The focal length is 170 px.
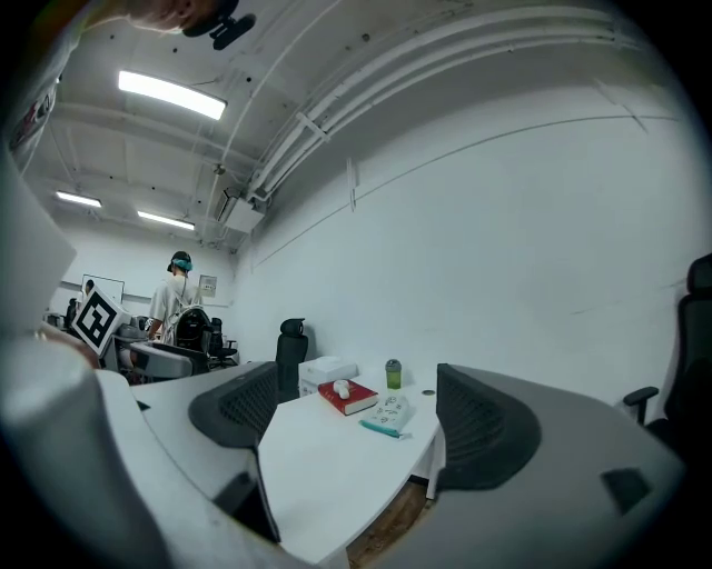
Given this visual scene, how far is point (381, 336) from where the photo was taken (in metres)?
1.067

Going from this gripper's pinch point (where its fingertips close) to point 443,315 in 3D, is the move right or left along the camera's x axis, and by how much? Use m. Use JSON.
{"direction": "right", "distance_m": 0.488}

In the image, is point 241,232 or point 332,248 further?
point 241,232

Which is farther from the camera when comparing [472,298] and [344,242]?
[344,242]

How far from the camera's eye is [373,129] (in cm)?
146.1

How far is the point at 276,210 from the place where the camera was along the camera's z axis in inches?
109.34

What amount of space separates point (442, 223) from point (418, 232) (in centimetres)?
15.3

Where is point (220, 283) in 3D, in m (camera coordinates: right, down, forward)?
(-3.870, 0.029, 4.172)

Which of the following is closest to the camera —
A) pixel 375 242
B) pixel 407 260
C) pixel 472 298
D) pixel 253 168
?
pixel 472 298

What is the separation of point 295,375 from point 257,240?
10.087ft

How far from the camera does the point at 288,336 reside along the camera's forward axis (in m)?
1.510

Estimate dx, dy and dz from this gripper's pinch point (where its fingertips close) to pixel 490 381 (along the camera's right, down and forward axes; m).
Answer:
(0.067, -0.010, -0.051)

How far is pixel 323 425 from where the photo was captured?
0.497 meters

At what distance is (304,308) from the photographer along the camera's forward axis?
1.705 metres

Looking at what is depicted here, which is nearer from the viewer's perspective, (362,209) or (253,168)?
(362,209)

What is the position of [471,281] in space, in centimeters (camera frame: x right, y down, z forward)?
(60.2, -0.6, 76.3)

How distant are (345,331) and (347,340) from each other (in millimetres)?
71

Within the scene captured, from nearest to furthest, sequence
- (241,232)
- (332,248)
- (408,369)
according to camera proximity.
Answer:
(408,369) < (332,248) < (241,232)

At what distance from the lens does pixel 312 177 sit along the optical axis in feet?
6.952

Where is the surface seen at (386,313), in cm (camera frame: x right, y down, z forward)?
(21.2, 20.1, 106.8)

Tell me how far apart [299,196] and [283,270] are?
112.3 centimetres

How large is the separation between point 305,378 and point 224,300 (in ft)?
15.213

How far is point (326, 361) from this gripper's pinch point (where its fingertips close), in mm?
1130

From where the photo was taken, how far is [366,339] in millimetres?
1137

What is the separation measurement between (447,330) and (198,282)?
554.0cm

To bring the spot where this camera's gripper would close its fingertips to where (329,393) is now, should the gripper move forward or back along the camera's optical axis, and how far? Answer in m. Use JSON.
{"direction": "forward", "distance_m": 0.582}

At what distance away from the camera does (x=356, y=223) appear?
1378 mm
